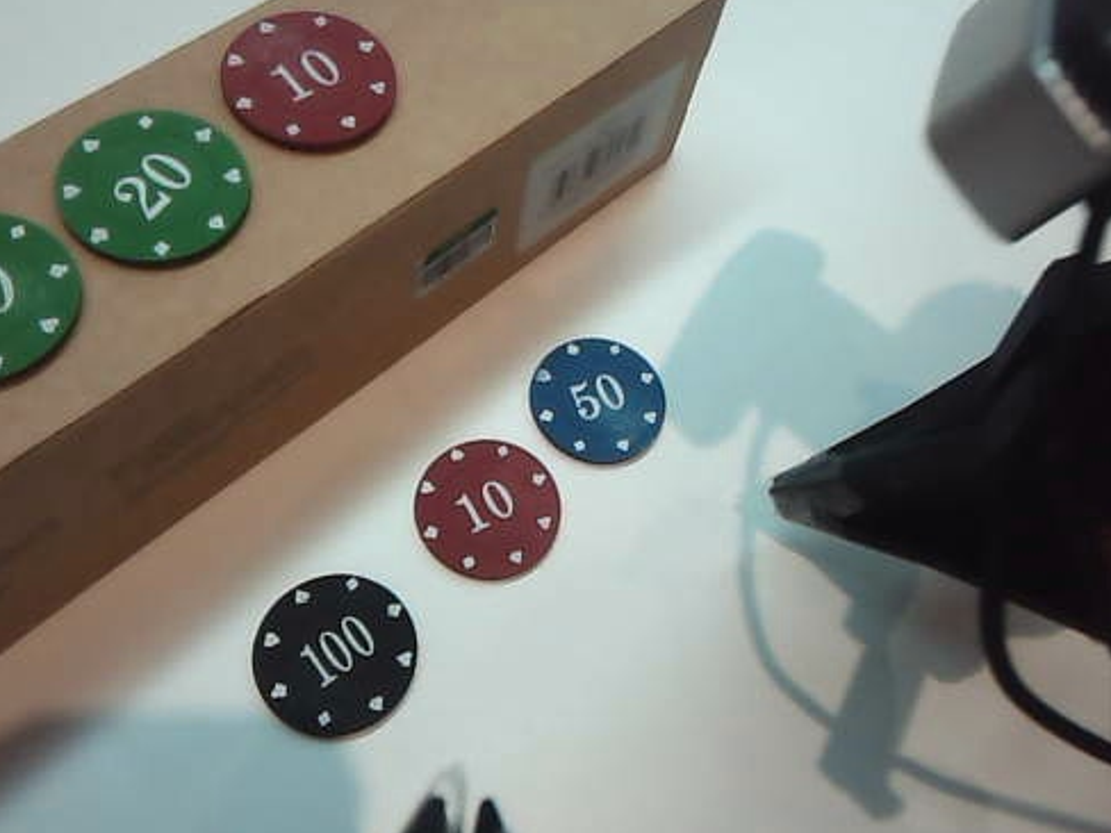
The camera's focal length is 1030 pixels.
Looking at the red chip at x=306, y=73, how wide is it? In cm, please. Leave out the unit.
3.8
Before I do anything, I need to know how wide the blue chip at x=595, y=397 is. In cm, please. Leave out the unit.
3.8
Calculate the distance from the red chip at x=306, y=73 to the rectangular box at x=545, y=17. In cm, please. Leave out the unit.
6.2
